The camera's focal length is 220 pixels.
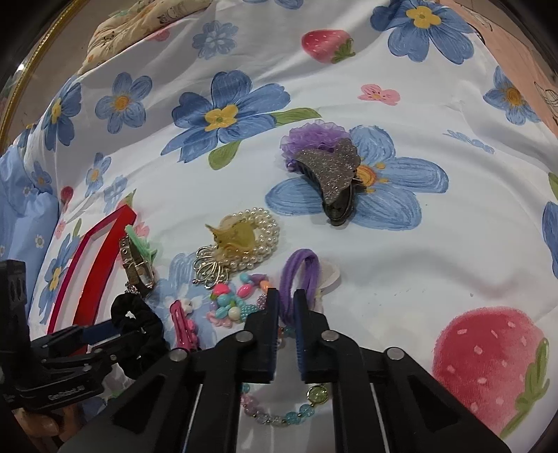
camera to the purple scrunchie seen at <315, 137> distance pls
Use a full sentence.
The purple scrunchie seen at <315, 137> appears at a camera distance of 21.2 cm.
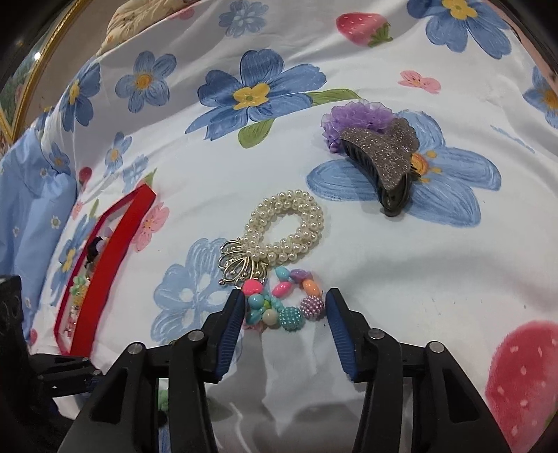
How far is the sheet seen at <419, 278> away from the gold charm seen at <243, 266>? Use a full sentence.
The distance from the sheet seen at <419, 278> to the gold charm seen at <243, 266> is 11.5 cm.
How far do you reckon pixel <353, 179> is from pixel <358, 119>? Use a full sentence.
The vector from pixel <353, 179> to pixel <358, 119> has a length of 6.6 cm.
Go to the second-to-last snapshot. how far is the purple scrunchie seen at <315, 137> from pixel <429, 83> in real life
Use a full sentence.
The straight-line distance between pixel <429, 83> and the purple scrunchie seen at <315, 137> is 30.6 cm.
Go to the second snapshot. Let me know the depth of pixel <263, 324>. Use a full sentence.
The distance between the lens and pixel <263, 324> is 12.1 cm.
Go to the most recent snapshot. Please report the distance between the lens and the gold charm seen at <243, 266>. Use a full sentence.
The distance from the camera to the gold charm seen at <243, 266> comes out to 15.1 cm.
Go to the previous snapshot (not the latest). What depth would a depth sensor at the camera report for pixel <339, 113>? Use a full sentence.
The distance between the lens and pixel <339, 113> is 28.6 cm.
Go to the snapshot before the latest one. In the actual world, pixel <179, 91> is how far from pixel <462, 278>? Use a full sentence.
The Euclidean distance from pixel <179, 91> to pixel <462, 278> measures 57.5 cm.
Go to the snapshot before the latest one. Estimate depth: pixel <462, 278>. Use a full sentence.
Pixel <462, 278> is at a depth of 10.8 cm.
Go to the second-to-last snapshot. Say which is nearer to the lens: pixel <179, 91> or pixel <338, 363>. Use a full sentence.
Between pixel <179, 91> and pixel <338, 363>, the one that comes first in depth is pixel <338, 363>.
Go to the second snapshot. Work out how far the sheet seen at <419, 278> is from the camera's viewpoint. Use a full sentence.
The distance between the lens and the sheet seen at <419, 278> is 10.2 cm.
